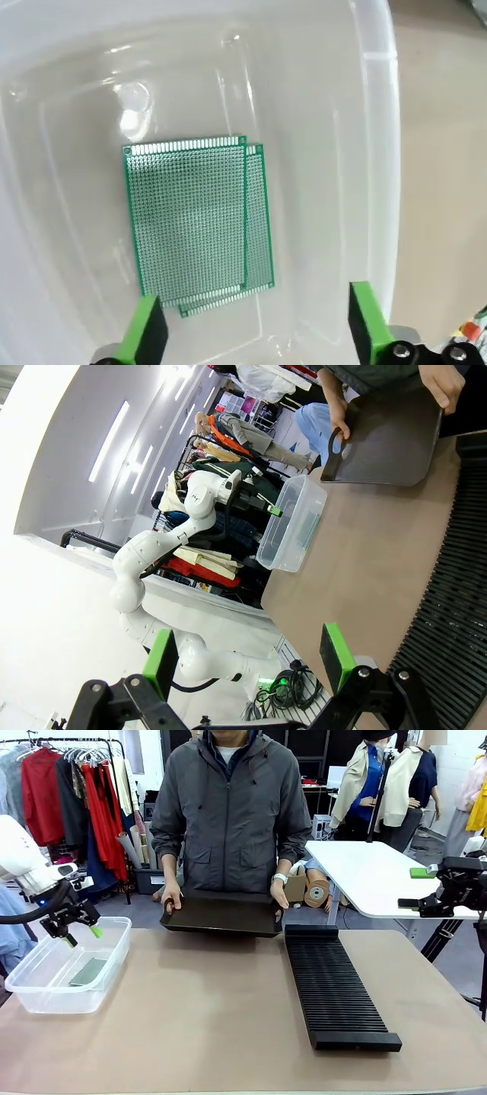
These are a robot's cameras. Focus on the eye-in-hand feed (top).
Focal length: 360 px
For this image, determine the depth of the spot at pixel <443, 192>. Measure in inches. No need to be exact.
Around 14 in.
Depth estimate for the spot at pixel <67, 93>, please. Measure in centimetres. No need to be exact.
Around 18 cm.
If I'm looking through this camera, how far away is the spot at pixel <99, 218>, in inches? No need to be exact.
Around 8 in.
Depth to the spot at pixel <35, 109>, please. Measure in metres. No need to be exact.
Around 0.18 m.
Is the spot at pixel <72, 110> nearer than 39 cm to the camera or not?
Yes.
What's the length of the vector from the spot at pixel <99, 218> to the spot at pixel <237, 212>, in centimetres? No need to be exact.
Around 9 cm.
